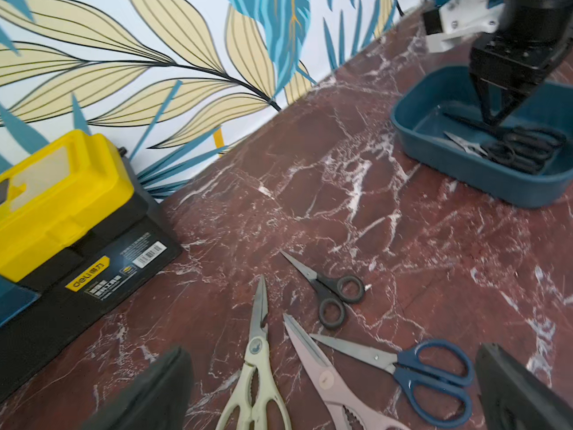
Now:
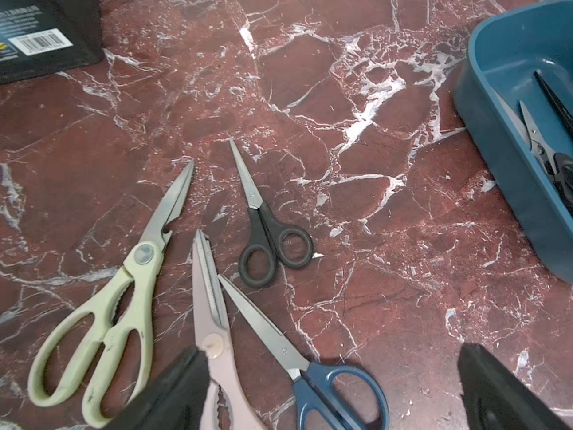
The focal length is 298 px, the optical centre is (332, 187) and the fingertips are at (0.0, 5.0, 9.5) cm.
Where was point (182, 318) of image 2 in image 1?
[298, 378]
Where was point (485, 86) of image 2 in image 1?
[417, 135]
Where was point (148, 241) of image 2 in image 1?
[255, 336]
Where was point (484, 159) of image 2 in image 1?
[442, 172]
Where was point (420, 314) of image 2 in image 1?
[454, 284]
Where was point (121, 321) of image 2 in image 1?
[258, 398]
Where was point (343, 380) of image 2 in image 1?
[426, 356]
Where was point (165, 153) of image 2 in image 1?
[242, 281]
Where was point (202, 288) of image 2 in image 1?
[303, 348]
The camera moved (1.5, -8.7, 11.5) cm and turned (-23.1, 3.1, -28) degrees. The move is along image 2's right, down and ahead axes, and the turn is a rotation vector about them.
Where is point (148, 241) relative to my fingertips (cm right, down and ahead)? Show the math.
Same point in image 1: (255, 336)
Lens distortion: small, but non-square pixels can throw off triangulation
Depth ≈ 25.2 cm
Right of the camera ≈ -15.6 cm
Down from the camera ≈ 4.3 cm
Offset = (right, down, depth) − fingertips = (-15.6, 4.3, 25.2) − (0.0, 5.0, 9.5) = (-15.6, -0.7, 15.7) cm
Between the fingers? no
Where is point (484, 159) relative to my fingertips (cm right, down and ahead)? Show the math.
Same point in image 1: (442, 172)
Lens distortion: small
With the camera's turn undone = (442, 172) rotated by (23.1, -3.1, 28) degrees = (455, 104)
Disparity in y = 104 − 159 = -55 px
Pixels from centre = 104 − 187 = -83 px
Depth = (focal length × move down − pixels from centre × move ahead) / disparity = (298 × (-8.7) − (-83) × 11.5) / (-55) = (-2592.6 − (-954.5)) / (-55) = -1638.1 / (-55) = 29.8 cm
Right of the camera = (x − centre x) × depth / focal length = (484 − 332) × 29.8 / 298 = 15.2 cm
Down from the camera = (y − centre y) × depth / focal length = (159 − 187) × 29.8 / 298 = -2.8 cm
Offset = (right, down, depth) − fingertips = (15.2, -2.8, 29.8) − (0.0, 5.0, 9.5) = (15.2, -7.8, 20.3) cm
Between the fingers? no
